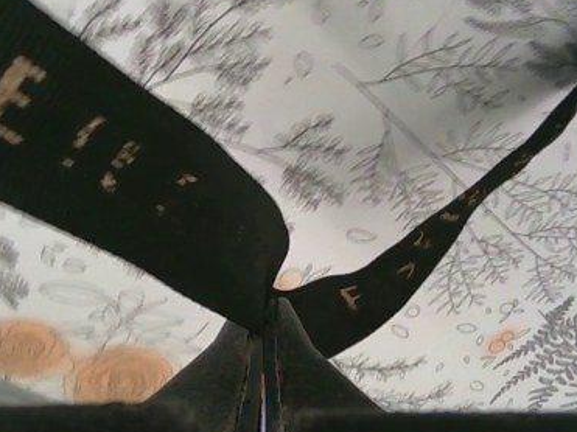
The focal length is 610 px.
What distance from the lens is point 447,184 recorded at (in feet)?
0.702

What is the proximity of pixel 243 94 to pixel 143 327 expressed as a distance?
3.64 inches

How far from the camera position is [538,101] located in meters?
0.204

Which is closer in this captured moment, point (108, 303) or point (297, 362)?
point (297, 362)

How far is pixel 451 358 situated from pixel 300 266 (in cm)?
9.9

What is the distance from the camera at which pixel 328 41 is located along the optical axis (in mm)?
172

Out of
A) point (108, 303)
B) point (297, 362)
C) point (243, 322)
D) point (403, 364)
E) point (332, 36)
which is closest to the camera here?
point (297, 362)

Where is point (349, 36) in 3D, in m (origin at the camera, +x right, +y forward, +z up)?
(0.017, 0.173, 0.050)

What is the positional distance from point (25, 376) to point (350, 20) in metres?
0.162

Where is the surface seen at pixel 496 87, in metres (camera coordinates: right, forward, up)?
(0.066, 0.196, 0.041)

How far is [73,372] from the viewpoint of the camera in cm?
21.8

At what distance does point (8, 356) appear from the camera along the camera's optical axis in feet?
0.676

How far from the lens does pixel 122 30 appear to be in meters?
0.155

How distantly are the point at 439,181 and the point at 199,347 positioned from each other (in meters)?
0.106

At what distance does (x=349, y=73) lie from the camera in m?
0.179

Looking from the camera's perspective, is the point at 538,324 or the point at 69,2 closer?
the point at 69,2

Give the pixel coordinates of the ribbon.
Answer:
(8, 92)

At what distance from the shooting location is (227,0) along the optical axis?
159 mm
